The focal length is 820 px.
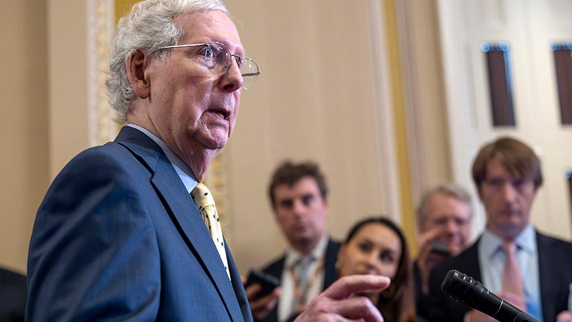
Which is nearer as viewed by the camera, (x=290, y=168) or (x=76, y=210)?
(x=76, y=210)

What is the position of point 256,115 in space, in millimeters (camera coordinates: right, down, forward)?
(-175, -269, 4857)

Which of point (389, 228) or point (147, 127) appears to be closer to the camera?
point (147, 127)

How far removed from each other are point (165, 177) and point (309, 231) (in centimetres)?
256

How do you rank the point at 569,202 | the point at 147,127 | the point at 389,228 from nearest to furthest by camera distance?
the point at 147,127
the point at 389,228
the point at 569,202

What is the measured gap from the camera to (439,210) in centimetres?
437

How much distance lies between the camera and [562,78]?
228 inches

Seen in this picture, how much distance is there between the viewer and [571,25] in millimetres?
5846

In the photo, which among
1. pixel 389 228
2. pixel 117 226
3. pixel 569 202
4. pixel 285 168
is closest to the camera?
pixel 117 226

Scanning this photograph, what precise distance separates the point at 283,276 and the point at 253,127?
1032 mm

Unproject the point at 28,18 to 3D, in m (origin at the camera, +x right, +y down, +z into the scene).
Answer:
(-1.54, -0.85, 4.90)

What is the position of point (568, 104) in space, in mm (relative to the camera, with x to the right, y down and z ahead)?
(1973, -391, 5775)

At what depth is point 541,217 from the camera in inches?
218

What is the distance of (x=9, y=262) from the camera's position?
457cm

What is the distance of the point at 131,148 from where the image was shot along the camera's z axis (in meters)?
1.70

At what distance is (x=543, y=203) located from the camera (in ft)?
18.3

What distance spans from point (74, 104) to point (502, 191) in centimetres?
245

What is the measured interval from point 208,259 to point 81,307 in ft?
1.12

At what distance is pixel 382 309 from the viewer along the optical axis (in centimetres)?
358

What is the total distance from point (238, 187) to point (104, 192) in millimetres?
3308

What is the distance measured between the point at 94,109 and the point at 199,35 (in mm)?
2946

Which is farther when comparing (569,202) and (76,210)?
(569,202)

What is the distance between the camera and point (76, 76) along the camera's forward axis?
473 centimetres
